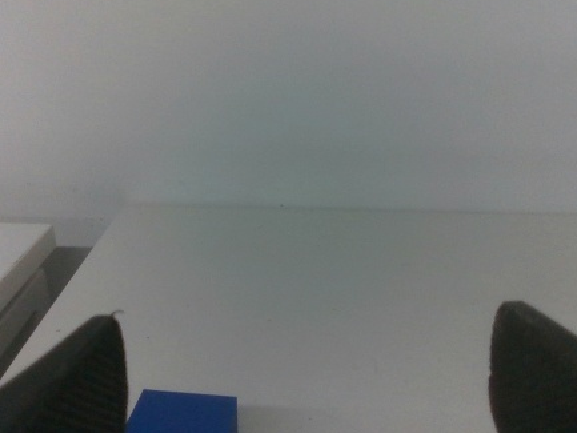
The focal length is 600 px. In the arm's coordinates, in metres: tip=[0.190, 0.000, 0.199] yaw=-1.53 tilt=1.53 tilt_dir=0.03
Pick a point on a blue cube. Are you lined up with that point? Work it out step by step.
Blue cube: pixel (181, 411)
Where the gripper would land if lowered straight down: below the image
Gap right in the image ≈ -0.053 m
Gap up in the image ≈ 0.138 m
Image right, in the arm's axes = (cos(yaw), sin(yaw)) = (cos(-1.53), sin(-1.53)) = (0.041, -0.999)
Image up, in the arm's axes = (-sin(yaw), cos(yaw)) = (0.999, 0.041)
Move = gap right × image right + gap up × image up = -0.053 × (0.041, -0.999) + 0.138 × (0.999, 0.041) = (0.136, 0.059) m
Goal = tip + move = (0.190, 0.000) + (0.136, 0.059) = (0.326, 0.059) m
Length of the move = √(0.136² + 0.059²) = 0.148 m
Lined up (within 0.02 m)? 0.148 ≥ 0.02, so no
